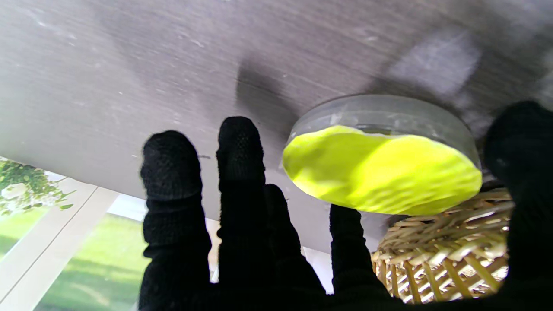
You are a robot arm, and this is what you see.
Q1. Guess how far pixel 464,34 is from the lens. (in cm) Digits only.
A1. 7

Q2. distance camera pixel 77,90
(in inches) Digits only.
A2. 6

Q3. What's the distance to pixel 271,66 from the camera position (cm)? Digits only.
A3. 9

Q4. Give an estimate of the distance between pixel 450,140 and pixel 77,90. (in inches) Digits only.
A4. 8

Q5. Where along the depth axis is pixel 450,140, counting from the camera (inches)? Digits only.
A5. 3

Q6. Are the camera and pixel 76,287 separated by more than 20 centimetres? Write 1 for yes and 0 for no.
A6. 1

